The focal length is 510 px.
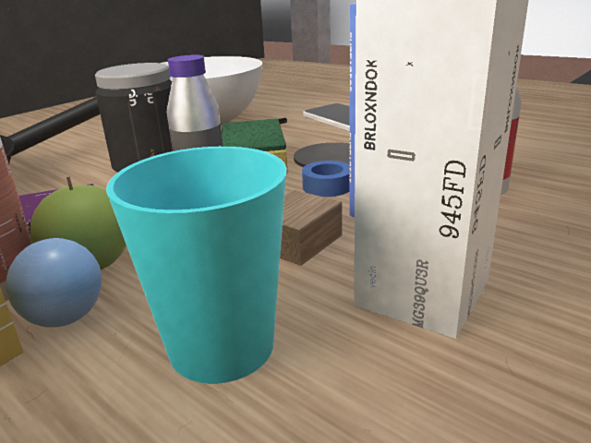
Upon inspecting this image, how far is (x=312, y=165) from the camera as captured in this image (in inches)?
20.47

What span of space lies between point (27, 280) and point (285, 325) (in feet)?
0.516

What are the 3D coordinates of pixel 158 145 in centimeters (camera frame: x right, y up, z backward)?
(-15.0, 8.3, -55.3)

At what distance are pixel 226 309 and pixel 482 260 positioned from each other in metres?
0.167

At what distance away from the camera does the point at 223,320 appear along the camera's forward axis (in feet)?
0.830

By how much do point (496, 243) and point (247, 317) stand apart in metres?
0.231

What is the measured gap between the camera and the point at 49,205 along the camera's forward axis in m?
0.354

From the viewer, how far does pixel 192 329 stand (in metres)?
0.255

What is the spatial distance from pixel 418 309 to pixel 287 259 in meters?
0.115

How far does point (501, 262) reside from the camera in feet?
1.234

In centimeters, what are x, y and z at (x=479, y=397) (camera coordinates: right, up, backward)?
(9.3, -8.9, -26.3)

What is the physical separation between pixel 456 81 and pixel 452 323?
137 mm

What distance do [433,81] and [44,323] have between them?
262 mm

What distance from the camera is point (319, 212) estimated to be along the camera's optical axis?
39.1 centimetres

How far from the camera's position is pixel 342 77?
39.95 inches

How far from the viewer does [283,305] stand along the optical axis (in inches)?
13.34

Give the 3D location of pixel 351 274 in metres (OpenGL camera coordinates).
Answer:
(0.040, -0.038, -0.370)

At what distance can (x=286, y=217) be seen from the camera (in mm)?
387
